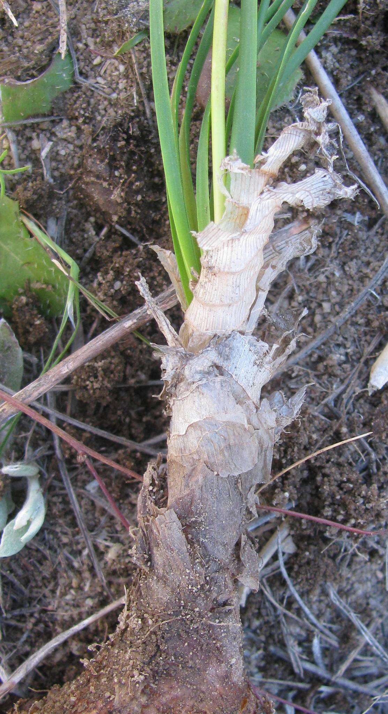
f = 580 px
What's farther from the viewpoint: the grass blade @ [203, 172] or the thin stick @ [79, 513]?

the thin stick

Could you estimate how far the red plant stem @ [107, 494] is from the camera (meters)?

0.111 meters

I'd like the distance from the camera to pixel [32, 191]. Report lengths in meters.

0.114 meters

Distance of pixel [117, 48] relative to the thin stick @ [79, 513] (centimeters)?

9.3 centimeters

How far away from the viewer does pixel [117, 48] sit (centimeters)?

11.5 centimeters

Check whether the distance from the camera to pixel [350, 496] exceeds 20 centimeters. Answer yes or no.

no

